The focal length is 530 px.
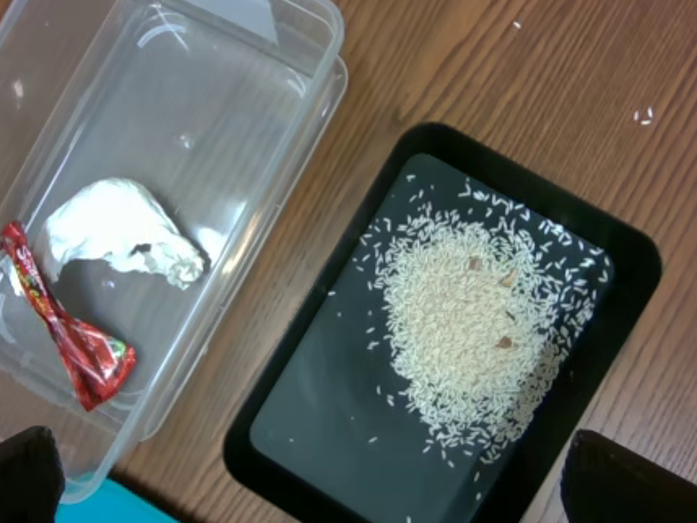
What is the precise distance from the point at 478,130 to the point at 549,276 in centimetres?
11.6

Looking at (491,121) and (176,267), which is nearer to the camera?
(176,267)

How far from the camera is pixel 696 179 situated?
15.14 inches

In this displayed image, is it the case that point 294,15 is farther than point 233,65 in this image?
No

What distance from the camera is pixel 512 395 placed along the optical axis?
0.377 meters

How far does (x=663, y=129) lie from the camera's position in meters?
0.386

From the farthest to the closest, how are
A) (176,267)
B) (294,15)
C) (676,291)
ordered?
(676,291), (176,267), (294,15)

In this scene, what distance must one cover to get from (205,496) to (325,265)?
0.191m

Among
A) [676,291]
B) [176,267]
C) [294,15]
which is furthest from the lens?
[676,291]

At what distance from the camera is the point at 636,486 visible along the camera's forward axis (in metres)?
0.078

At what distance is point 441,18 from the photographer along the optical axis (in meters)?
0.393

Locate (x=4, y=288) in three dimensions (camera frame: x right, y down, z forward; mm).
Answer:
(-263, 20, 382)

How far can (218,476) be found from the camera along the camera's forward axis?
1.245ft

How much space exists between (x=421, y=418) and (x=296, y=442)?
0.091 meters

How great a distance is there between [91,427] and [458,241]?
305 mm

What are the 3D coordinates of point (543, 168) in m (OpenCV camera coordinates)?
(0.138, -0.066, 0.386)

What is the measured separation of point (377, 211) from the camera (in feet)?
1.262

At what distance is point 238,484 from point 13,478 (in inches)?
12.97

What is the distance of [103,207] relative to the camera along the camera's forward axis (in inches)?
13.70

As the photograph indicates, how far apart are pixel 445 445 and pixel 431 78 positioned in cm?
26.4

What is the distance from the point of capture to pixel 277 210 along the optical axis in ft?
1.269

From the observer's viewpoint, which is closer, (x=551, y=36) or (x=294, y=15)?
(x=294, y=15)

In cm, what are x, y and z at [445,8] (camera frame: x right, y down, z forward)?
(7.1, -18.6, 39.4)
